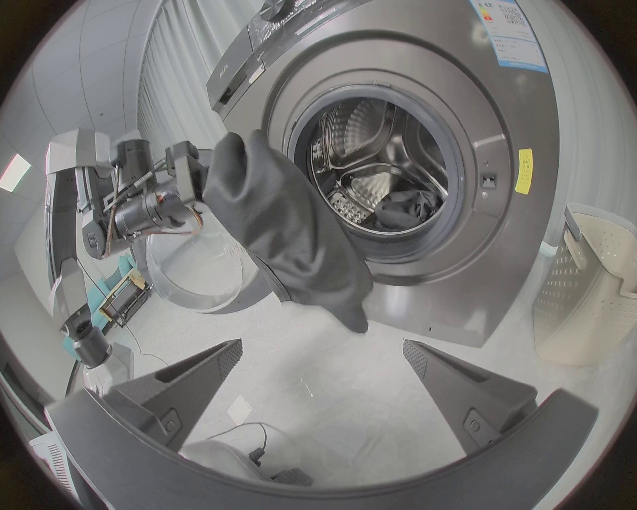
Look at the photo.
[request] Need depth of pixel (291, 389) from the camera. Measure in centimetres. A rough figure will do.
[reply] 47
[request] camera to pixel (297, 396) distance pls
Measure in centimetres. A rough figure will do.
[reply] 45
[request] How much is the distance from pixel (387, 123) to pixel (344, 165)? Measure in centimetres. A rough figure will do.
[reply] 21
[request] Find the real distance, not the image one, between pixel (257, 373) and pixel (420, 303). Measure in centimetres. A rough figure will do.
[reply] 61
